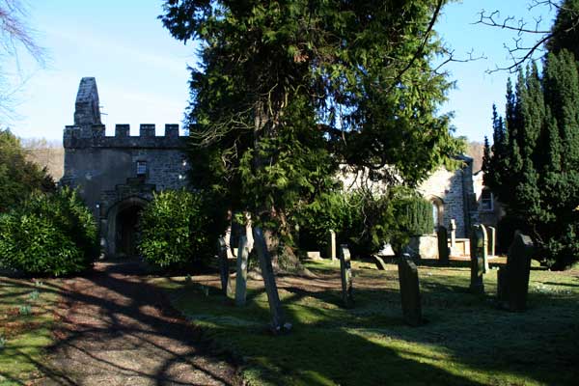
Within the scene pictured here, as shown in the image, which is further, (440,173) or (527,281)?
(440,173)

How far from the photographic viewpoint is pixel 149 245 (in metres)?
15.7

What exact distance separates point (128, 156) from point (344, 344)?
28076mm

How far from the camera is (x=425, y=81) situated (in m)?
14.1

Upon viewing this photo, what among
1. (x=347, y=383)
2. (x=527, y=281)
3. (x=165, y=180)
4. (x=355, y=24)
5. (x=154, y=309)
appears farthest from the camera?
(x=165, y=180)

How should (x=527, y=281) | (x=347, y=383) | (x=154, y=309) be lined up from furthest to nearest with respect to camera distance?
(x=154, y=309) > (x=527, y=281) > (x=347, y=383)

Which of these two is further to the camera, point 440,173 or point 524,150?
point 440,173

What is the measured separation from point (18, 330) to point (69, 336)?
0.86m

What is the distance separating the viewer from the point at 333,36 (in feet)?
44.8

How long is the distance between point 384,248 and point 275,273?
40.0 ft

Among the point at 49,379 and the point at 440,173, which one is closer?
the point at 49,379

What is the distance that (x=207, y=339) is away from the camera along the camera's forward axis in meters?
7.69

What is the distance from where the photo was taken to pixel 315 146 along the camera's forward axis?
14.0 meters

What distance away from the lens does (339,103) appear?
48.3 ft

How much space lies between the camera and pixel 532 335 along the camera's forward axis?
702 cm

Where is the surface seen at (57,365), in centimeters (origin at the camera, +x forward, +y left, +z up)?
(652, 282, -209)

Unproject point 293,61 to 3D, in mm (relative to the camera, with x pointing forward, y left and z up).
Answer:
(13984, -113, 3433)

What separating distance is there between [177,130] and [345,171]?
1983cm

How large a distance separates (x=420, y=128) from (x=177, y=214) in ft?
24.2

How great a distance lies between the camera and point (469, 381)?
5199 mm

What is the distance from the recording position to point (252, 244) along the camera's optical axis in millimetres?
22266

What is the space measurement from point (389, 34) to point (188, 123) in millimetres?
9722

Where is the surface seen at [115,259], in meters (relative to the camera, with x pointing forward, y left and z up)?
(26.81, 8.70, -3.30)
